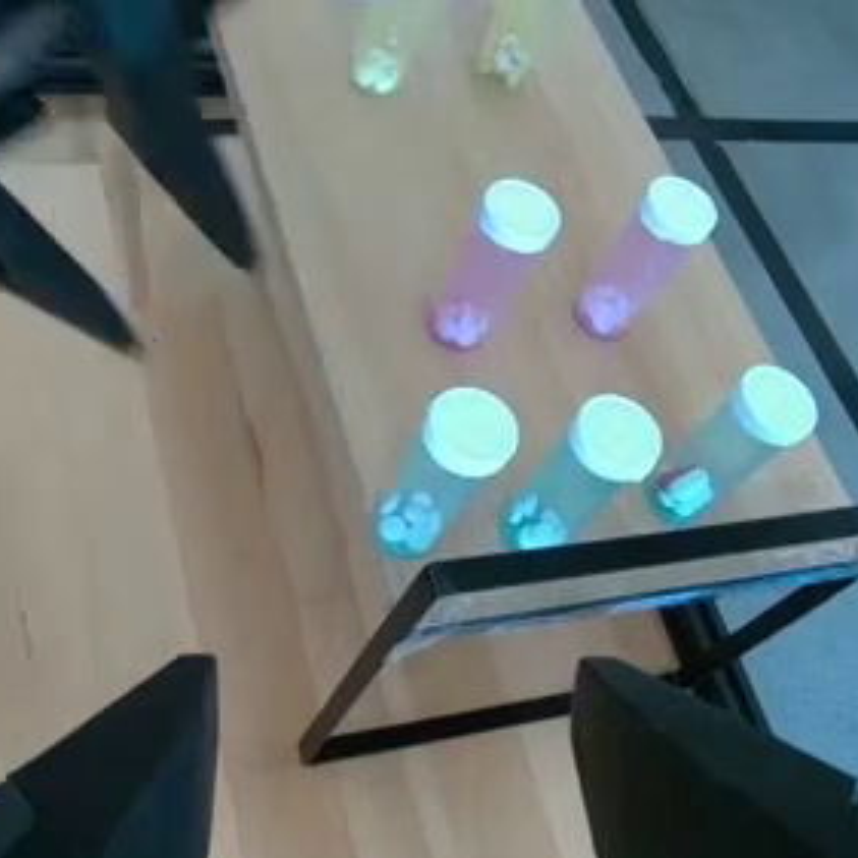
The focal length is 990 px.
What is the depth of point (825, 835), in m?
0.067
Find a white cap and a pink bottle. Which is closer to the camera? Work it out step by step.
White cap: pixel (471, 438), depth ≈ 27.8 cm
Pink bottle: pixel (520, 218), depth ≈ 32.5 cm
Comparison: 27.8 < 32.5
Closer: white cap
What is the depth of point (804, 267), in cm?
201.7
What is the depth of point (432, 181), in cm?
41.5
